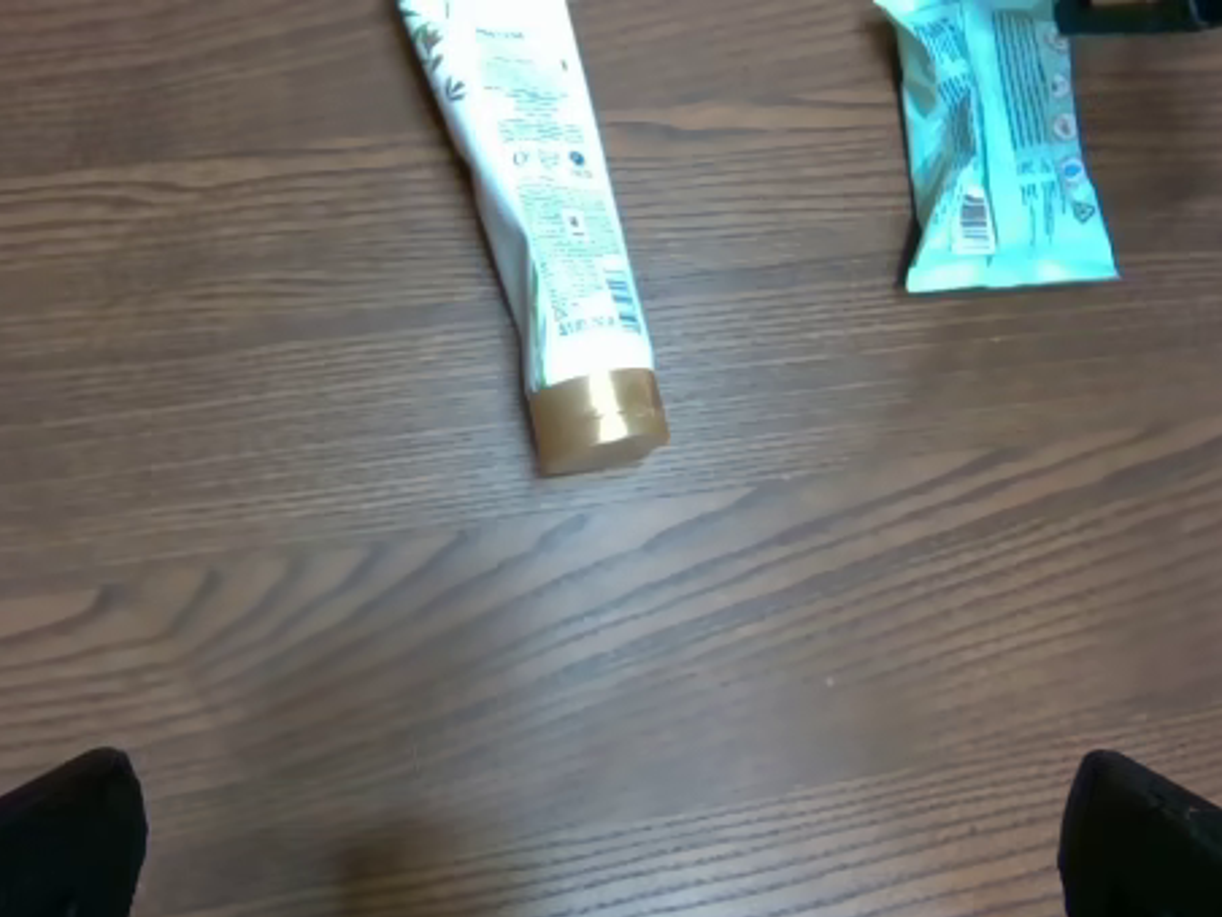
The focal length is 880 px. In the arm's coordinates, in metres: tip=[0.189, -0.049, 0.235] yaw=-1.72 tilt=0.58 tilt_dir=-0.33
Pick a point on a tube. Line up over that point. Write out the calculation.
Tube: pixel (496, 44)
Spot straight below the gripper: (508, 650)
Offset right in the image: about -0.012 m
Offset up in the image: about 0.228 m
Image right, in the arm's axes = (cos(yaw), sin(yaw)) = (cos(-1.72), sin(-1.72)) = (-0.149, -0.989)
Image up, in the arm's axes = (-sin(yaw), cos(yaw)) = (0.989, -0.149)
Move = offset right * image right + offset up * image up = -0.012 * (-0.149, -0.989) + 0.228 * (0.989, -0.149) = (0.227, -0.022) m
New position = tip + move = (0.189, -0.049) + (0.227, -0.022) = (0.416, -0.071) m
Distance to move = sqrt(0.227^2 + (-0.022)^2) = 0.228 m
Lined up before moving (within 0.02 m)? 0.228 >= 0.02, so no
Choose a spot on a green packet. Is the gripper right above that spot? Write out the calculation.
Green packet: pixel (1007, 206)
Spot straight below the gripper: (508, 650)
Offset right in the image: about 0.202 m
Offset up in the image: about 0.185 m
Image right, in the arm's axes = (cos(yaw), sin(yaw)) = (cos(-1.72), sin(-1.72)) = (-0.149, -0.989)
Image up, in the arm's axes = (-sin(yaw), cos(yaw)) = (0.989, -0.149)
Move = offset right * image right + offset up * image up = 0.202 * (-0.149, -0.989) + 0.185 * (0.989, -0.149) = (0.153, -0.227) m
New position = tip + move = (0.189, -0.049) + (0.153, -0.227) = (0.342, -0.276) m
Distance to move = sqrt(0.153^2 + (-0.227)^2) = 0.274 m
Lined up (within 0.02 m)? 0.274 >= 0.02, so no
